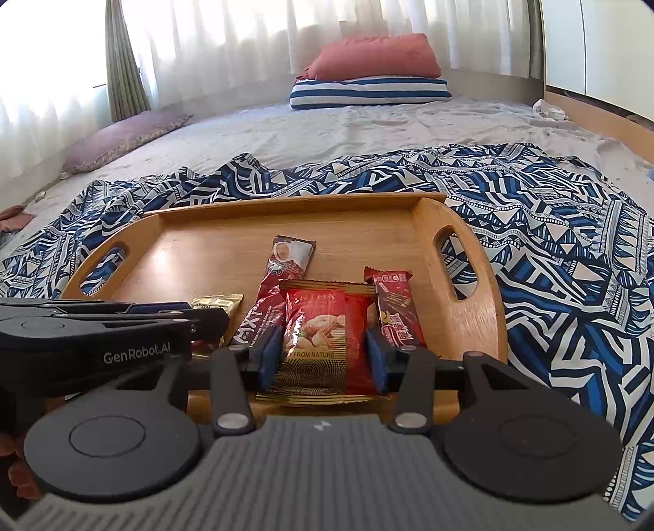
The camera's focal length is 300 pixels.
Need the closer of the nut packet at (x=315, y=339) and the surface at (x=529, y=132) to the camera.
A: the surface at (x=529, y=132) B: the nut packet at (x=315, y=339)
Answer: B
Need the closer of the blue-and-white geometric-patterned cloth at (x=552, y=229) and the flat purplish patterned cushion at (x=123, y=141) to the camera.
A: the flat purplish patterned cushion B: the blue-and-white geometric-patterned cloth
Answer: B
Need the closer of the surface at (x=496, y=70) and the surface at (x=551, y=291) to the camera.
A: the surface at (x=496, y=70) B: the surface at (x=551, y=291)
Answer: B
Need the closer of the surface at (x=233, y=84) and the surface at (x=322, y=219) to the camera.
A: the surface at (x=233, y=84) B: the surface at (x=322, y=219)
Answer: B
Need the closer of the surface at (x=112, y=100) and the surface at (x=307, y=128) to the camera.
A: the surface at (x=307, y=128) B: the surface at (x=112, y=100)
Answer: A
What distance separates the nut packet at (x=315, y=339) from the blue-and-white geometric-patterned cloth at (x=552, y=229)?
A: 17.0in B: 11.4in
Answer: B
